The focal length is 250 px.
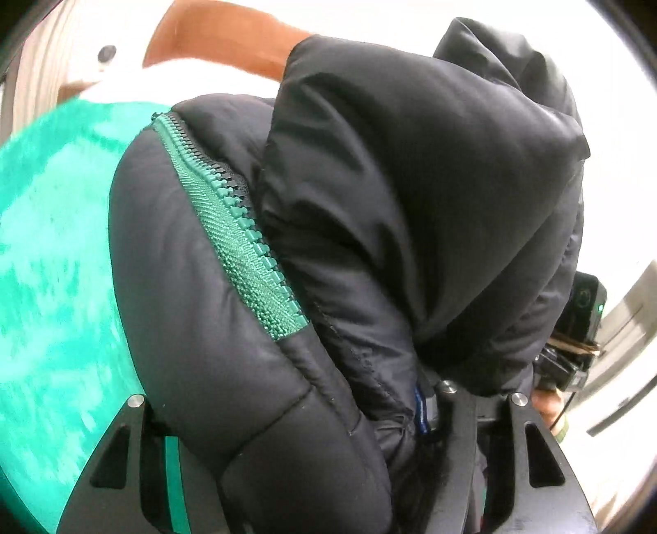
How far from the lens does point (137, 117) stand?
49.6 centimetres

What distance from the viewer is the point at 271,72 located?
4.281ft

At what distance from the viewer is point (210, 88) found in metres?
0.934
